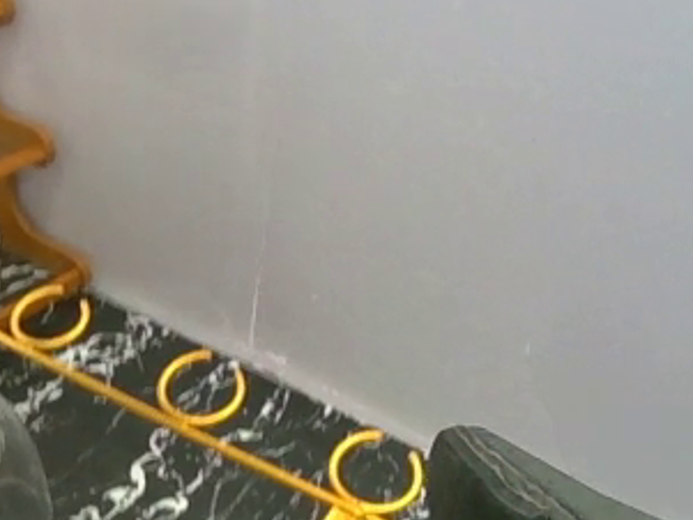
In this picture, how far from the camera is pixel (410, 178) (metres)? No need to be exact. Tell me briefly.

0.73 m.

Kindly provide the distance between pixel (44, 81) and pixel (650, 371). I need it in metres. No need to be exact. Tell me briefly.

My estimate is 0.61 m.

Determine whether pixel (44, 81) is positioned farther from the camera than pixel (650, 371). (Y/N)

Y

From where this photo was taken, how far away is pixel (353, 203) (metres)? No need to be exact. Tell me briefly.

About 0.77 m.

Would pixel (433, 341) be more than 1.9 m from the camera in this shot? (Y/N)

N

